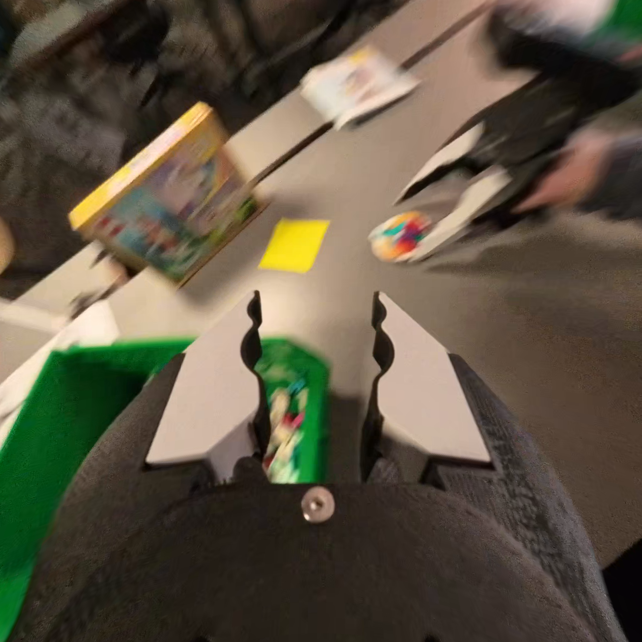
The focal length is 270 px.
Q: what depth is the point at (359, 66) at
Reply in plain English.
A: Around 49.4 centimeters.
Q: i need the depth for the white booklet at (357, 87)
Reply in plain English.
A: About 46.4 centimeters.
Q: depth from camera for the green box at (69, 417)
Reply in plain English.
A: Depth: 29.6 centimeters.
